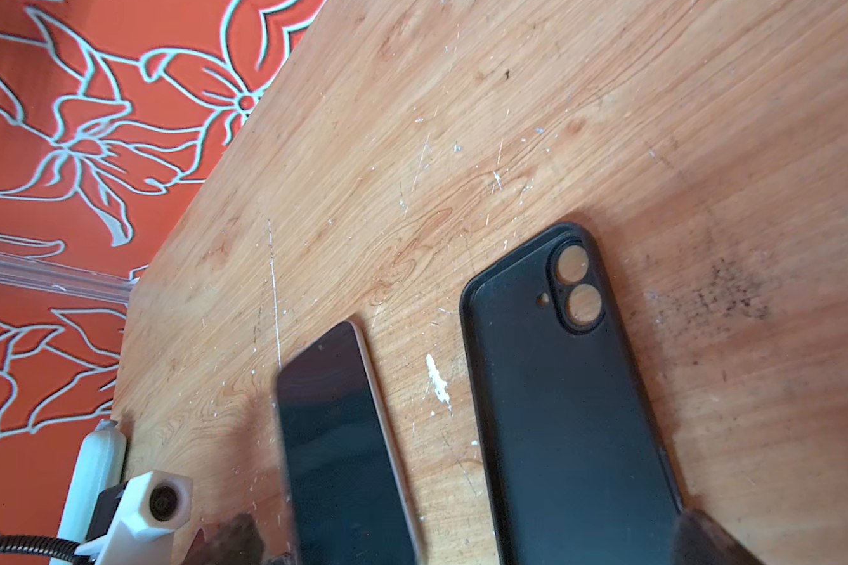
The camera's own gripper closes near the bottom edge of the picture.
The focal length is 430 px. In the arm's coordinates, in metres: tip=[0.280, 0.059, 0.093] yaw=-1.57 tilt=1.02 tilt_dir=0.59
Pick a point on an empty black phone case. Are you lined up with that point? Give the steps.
Empty black phone case: pixel (573, 460)
Spot straight below the gripper: (617, 505)
Gap right in the picture ~ -0.015 m
Gap up in the picture ~ 0.013 m
Picture right, in the arm's axes = (cos(yaw), sin(yaw)) = (cos(-1.57), sin(-1.57)) = (0.001, -1.000)
Picture up, in the arm's axes = (-sin(yaw), cos(yaw)) = (1.000, 0.001)
Move = gap right * picture right + gap up * picture up = -0.015 * (0.001, -1.000) + 0.013 * (1.000, 0.001) = (0.013, 0.015) m
Goal = tip + move = (0.280, 0.059) + (0.013, 0.015) = (0.293, 0.074) m
Length of the move = sqrt(0.013**2 + 0.015**2) = 0.01985 m
Lined up (within 0.02 m)? 0.01985 < 0.02, so yes
